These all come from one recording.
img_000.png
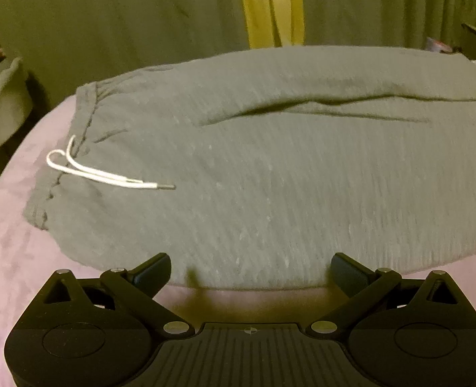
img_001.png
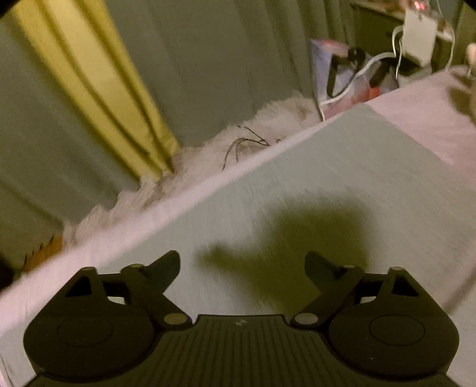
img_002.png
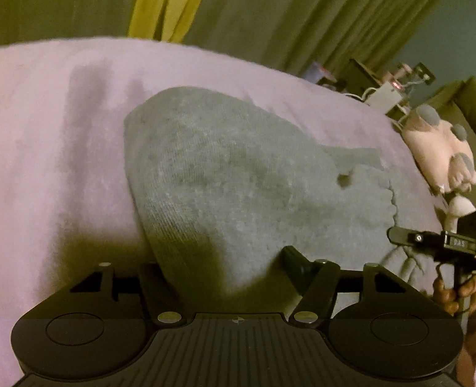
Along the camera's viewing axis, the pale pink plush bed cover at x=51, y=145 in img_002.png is 5.3 inches out.
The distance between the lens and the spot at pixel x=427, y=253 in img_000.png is 6.6 inches.
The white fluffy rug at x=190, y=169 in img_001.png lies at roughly 35.1 inches from the camera.
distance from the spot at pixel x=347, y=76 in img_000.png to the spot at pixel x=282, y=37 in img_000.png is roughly 33.3 inches
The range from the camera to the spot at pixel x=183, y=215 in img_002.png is 5.0 inches.
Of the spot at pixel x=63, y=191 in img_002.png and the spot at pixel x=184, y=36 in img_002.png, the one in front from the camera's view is the spot at pixel x=63, y=191 in img_002.png.
